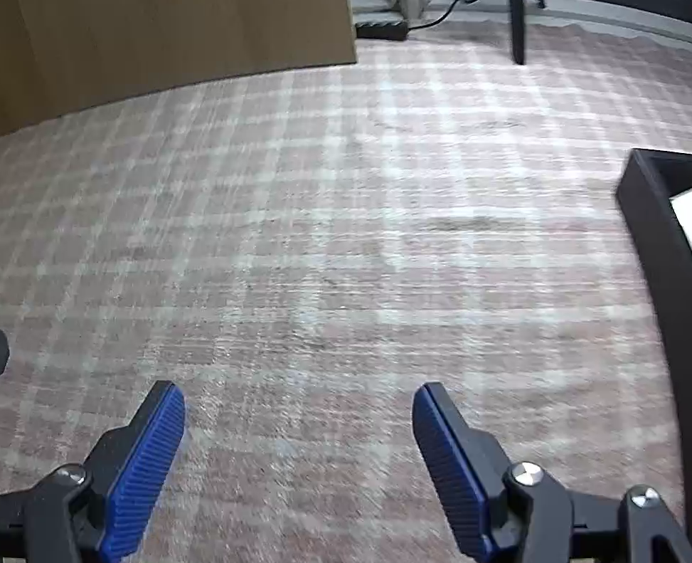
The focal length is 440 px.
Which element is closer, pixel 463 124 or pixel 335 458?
pixel 335 458

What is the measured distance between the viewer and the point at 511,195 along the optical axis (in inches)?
11.49

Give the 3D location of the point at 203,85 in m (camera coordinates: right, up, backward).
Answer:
(-0.147, 0.209, -0.415)

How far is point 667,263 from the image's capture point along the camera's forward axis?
8.61 inches

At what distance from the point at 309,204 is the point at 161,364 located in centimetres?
14.7

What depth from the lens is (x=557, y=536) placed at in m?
0.06

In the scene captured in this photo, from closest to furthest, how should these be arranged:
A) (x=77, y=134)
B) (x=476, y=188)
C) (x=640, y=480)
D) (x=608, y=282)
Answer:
1. (x=640, y=480)
2. (x=608, y=282)
3. (x=476, y=188)
4. (x=77, y=134)

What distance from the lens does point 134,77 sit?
1.330 ft

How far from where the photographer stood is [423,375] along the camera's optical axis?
0.23 metres

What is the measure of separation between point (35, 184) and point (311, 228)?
1.037 ft

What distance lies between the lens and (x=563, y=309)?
241mm

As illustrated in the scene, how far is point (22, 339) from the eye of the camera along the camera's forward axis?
10.46 inches

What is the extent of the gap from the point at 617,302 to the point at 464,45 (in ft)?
1.04

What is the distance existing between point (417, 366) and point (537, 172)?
17.8 centimetres

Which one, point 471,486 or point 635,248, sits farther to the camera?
point 635,248

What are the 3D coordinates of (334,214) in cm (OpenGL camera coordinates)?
(-0.7, 4.5, -29.6)

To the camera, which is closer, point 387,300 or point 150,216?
point 387,300

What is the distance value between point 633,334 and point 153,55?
1.617 feet

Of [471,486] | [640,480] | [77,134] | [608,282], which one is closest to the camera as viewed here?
[471,486]

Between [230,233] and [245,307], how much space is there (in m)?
0.06

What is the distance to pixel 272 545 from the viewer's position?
188mm

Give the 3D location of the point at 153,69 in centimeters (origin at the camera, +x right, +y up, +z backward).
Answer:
(-20.2, 23.0, -40.1)

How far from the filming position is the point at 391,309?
25.4 centimetres
